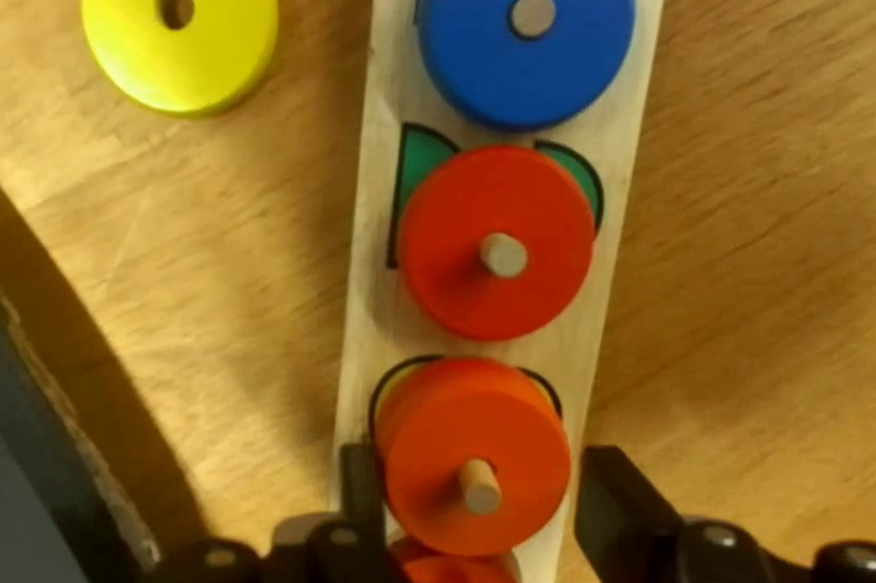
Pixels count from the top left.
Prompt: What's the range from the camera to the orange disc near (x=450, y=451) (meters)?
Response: I'd estimate 0.156 m.

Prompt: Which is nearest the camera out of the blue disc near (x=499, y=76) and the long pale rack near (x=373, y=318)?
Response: Looks like the blue disc.

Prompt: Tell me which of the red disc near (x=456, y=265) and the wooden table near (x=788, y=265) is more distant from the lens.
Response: It's the wooden table.

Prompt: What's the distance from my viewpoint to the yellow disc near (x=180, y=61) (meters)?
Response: Estimated at 0.156 m.

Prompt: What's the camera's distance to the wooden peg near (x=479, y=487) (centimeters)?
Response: Close to 15.0 cm.

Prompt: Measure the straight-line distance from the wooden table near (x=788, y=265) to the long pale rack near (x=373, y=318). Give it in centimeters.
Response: My estimate is 9.3 cm.

